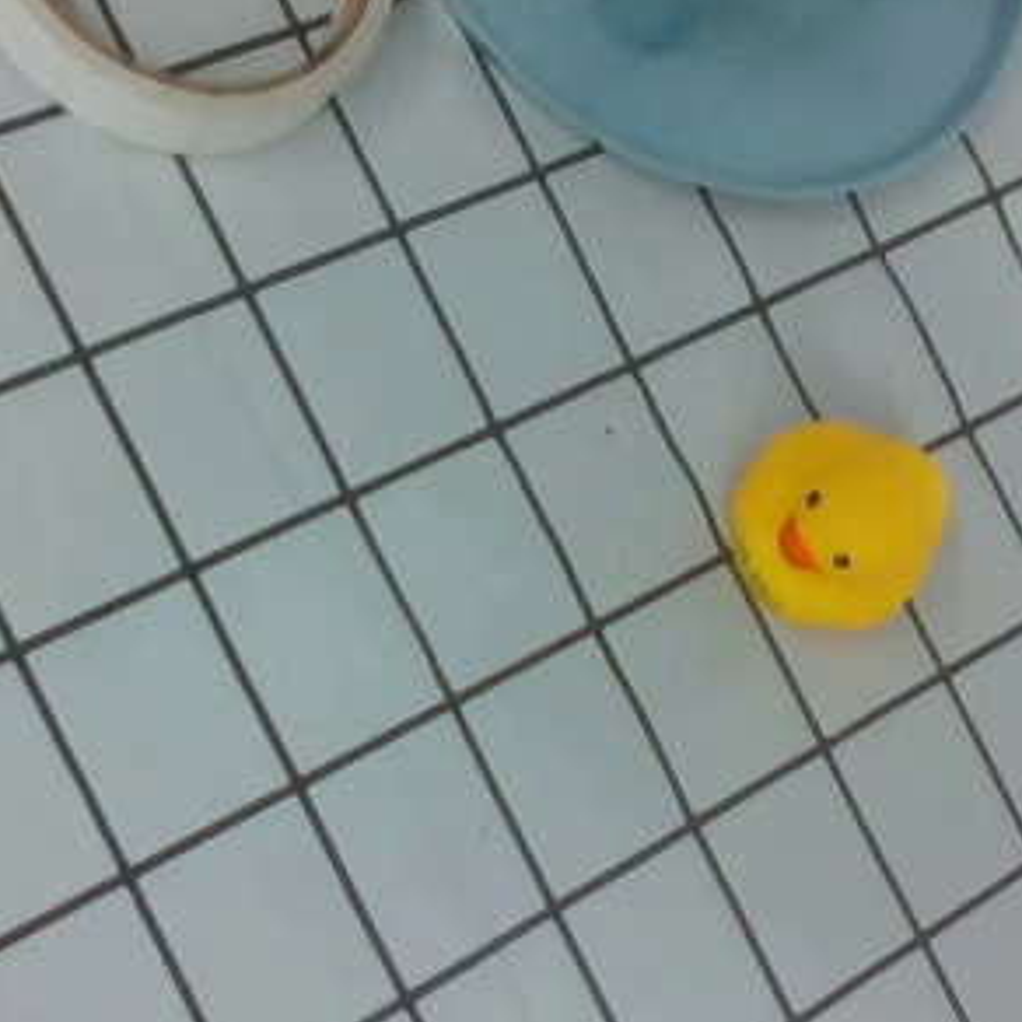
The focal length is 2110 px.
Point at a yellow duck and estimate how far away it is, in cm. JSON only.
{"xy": [845, 505], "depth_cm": 44.9}
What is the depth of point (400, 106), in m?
0.467
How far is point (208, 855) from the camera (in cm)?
41.4
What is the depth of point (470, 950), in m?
0.434
